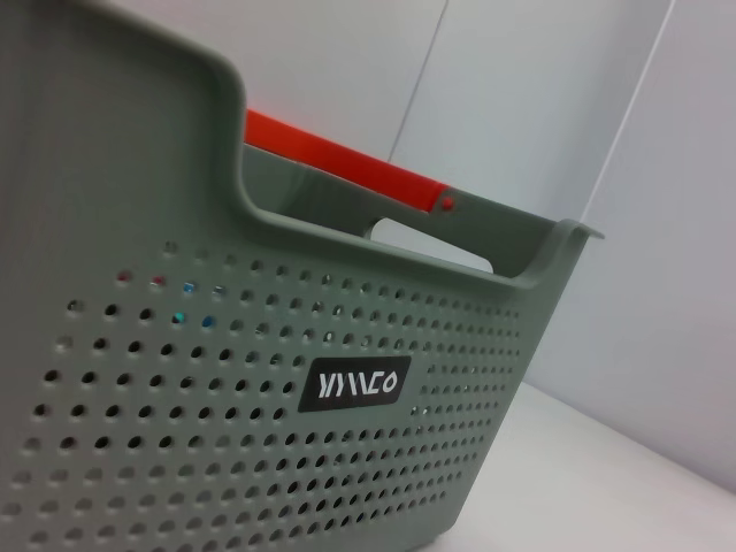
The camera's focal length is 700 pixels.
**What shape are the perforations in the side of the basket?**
The perforations are small and round.

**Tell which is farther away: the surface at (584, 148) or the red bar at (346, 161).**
The surface at (584, 148) is more distant.

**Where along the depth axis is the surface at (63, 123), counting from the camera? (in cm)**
Close to 16.6 cm.

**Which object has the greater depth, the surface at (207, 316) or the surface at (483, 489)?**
I think the surface at (483, 489).

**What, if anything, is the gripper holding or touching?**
No part of the gripper is visible in the photo, so this cannot be determined.

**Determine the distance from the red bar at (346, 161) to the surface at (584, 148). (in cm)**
I'd say 43.0 cm.

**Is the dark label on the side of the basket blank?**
No, the label bears pale lettering.

